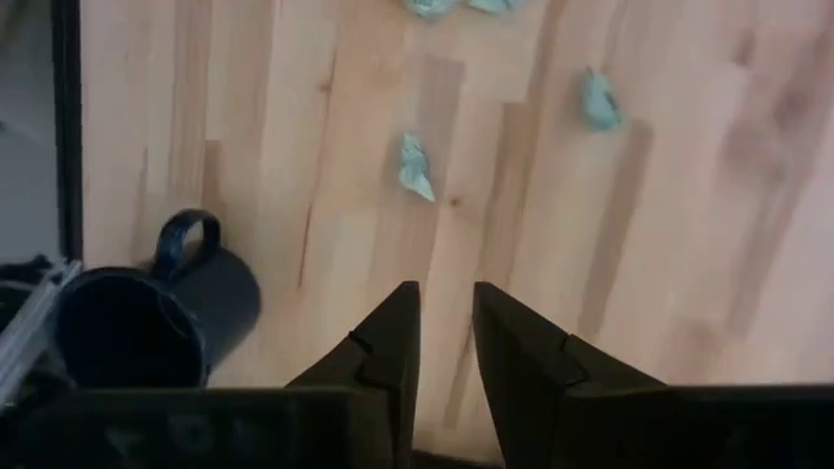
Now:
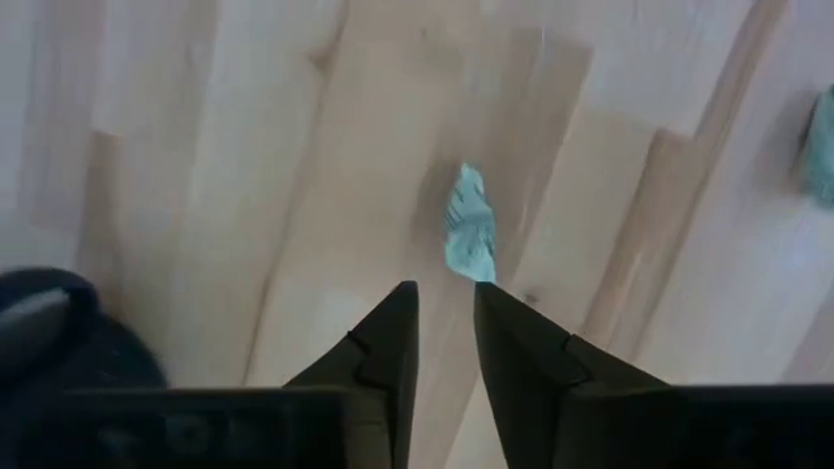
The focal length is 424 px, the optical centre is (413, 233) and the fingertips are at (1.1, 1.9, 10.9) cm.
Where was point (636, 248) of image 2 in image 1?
[506, 168]
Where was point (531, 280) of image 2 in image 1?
[453, 192]
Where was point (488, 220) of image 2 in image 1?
[422, 160]
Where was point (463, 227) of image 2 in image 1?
[408, 165]
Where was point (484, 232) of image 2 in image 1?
[420, 167]
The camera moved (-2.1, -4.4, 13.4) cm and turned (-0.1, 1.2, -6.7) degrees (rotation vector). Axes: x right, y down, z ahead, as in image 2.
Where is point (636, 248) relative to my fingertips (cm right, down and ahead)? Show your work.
Same point in image 1: (506, 168)
Lens distortion: small
Corrected for the turn = (506, 168) rotated by (0.1, -1.2, 6.7) degrees = (504, 178)
Parallax in x = 504 − 636 = -132 px
Pixels from centre = 504 − 413 = 91 px
Depth = (focal length × move right − pixels from centre × move ahead) ÷ parallax = (424 × (-2.1) − 91 × 13.4) ÷ (-132) = (-890.4 − 1219.4) ÷ (-132) = -2109.8 ÷ (-132) = 16.0 cm
Right of the camera = (x − centre x) × depth ÷ focal length = (636 − 413) × 16.0 ÷ 424 = 8.4 cm
Down from the camera = (y − centre y) × depth ÷ focal length = (248 − 233) × 16.0 ÷ 424 = 0.6 cm
Offset = (right, down, depth) − fingertips = (8.4, 0.6, 16.0) − (1.1, 1.9, 10.9) = (7.3, -1.3, 5.1) cm
If I closed now, would that point be between the fingertips? no
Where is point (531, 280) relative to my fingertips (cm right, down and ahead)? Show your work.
Same point in image 1: (453, 192)
Lens distortion: small
Corrected for the turn = (453, 192) rotated by (0.1, -1.2, 6.7) degrees = (449, 196)
Parallax in y = 196 − 280 = -84 px
Pixels from centre = 196 − 233 = -37 px
Depth = (focal length × move down − pixels from centre × move ahead) ÷ parallax = (424 × (-4.4) − (-37) × 13.4) ÷ (-84) = (-1865.6 − (-495.8)) ÷ (-84) = -1369.8 ÷ (-84) = 16.3 cm
Right of the camera = (x − centre x) × depth ÷ focal length = (531 − 413) × 16.3 ÷ 424 = 4.5 cm
Down from the camera = (y − centre y) × depth ÷ focal length = (280 − 233) × 16.3 ÷ 424 = 1.8 cm
Offset = (right, down, depth) − fingertips = (4.5, 1.8, 16.3) − (1.1, 1.9, 10.9) = (3.4, -0.1, 5.4) cm
If I closed now, would that point be between the fingertips? no
